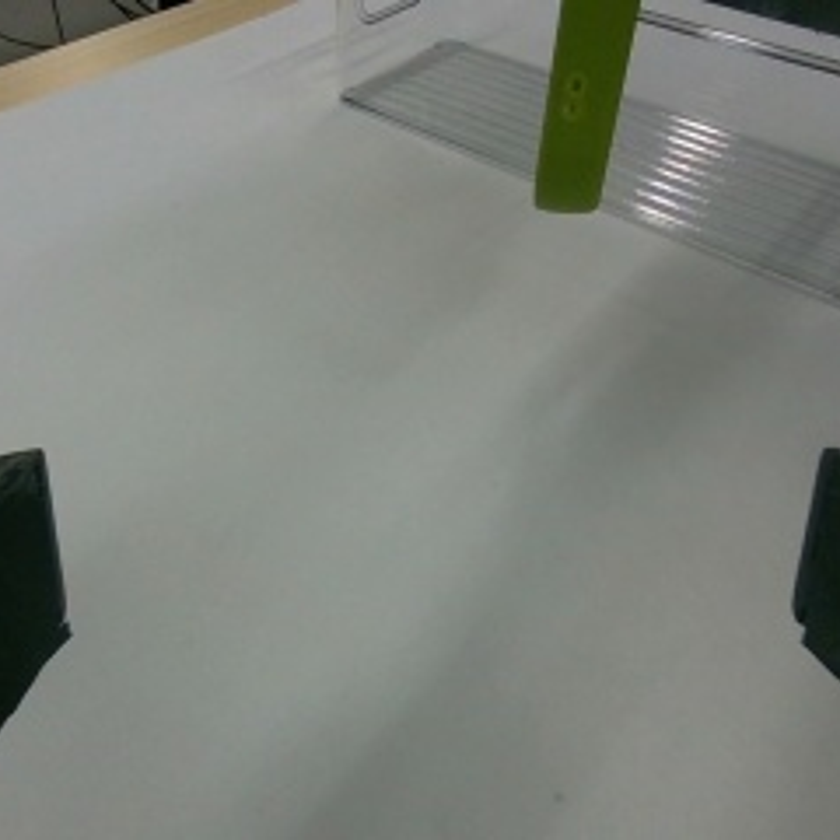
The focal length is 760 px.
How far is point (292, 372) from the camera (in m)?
0.244
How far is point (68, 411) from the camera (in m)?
0.231
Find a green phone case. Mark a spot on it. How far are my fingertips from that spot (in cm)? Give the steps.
Where the fingertips would meet: at (432, 470), depth ≈ 11.4 cm
Green phone case: at (575, 145), depth ≈ 15.7 cm
Ahead = object depth - fingertip depth = 15.7 - 11.4 = 4.3 cm
Right of the fingertips ≈ 3.3 cm
Down from the fingertips ≈ -6.4 cm
Straight-line distance = sqrt(ahead^2 + right^2 + down^2) = sqrt(4.3^2 + 3.3^2 + (-6.4)^2) = 8.4 cm
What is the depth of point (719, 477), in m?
0.220
